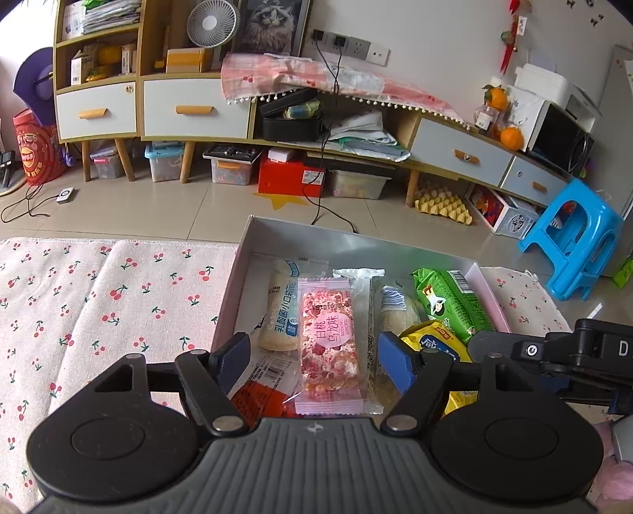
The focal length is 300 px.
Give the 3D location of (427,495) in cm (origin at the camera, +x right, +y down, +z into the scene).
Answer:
(2.0, 4.0, 3.8)

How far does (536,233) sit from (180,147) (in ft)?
4.946

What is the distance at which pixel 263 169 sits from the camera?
945 mm

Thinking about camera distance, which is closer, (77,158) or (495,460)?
(495,460)

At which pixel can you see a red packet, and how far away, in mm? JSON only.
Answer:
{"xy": [257, 399], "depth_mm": 175}

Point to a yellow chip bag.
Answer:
(435,344)

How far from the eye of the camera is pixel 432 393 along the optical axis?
71 millimetres

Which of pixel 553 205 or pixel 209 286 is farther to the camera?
pixel 553 205

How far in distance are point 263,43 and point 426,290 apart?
1.062 m

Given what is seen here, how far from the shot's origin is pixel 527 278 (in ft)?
1.213

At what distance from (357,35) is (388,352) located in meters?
1.188

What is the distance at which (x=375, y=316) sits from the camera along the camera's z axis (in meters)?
0.229

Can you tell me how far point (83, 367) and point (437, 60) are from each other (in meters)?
1.390

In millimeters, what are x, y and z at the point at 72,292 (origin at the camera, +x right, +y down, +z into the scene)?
(-229, 22, 209)

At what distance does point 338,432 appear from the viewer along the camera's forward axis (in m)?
0.058

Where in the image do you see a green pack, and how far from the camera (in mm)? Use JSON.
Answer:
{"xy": [451, 300], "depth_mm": 245}

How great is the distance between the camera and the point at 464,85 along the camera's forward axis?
98.4 cm

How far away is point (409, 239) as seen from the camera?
38.65 inches

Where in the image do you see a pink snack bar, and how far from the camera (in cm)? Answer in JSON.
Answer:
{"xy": [328, 340], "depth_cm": 17.7}

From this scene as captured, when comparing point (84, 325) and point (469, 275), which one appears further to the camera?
point (469, 275)

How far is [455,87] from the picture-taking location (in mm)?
997

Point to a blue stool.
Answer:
(574,233)

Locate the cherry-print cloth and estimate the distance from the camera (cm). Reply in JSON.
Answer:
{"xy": [99, 308], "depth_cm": 20.6}
